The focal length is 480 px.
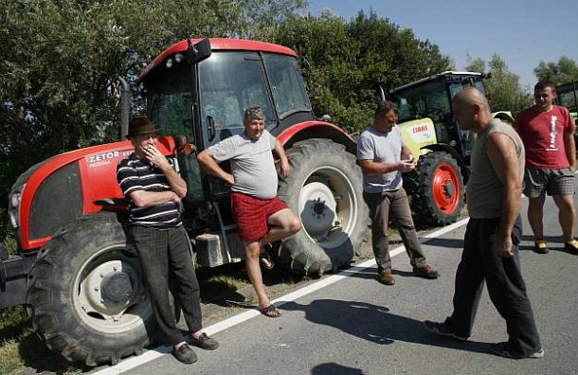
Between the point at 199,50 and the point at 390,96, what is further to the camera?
the point at 390,96

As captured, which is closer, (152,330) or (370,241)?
(152,330)

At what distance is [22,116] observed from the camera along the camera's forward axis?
857cm

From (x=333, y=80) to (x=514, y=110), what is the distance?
74.4 feet

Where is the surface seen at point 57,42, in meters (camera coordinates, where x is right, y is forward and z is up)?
(-3.68, 7.59, 2.31)

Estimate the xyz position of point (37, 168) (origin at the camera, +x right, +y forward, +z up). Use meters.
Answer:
(-2.10, 3.98, 0.16)

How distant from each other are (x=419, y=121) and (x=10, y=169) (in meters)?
6.99

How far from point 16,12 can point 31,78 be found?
39.8 inches

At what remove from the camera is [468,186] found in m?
3.22

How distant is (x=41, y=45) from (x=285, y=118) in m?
4.80

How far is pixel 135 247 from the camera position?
11.3 feet

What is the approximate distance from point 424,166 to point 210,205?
3.62m

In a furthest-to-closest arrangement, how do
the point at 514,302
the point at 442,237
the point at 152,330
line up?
the point at 442,237
the point at 152,330
the point at 514,302

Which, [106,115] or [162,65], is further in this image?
[106,115]

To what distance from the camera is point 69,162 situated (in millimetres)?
3938

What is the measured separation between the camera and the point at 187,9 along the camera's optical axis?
971 cm

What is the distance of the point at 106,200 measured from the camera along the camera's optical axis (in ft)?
12.9

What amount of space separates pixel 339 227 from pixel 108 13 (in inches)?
243

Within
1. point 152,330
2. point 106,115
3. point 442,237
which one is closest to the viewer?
point 152,330

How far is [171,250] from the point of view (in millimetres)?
3492

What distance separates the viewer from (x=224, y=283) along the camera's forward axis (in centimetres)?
508

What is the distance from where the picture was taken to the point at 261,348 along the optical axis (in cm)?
347

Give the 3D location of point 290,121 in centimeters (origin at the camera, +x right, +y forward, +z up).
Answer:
(2, 511, 70)
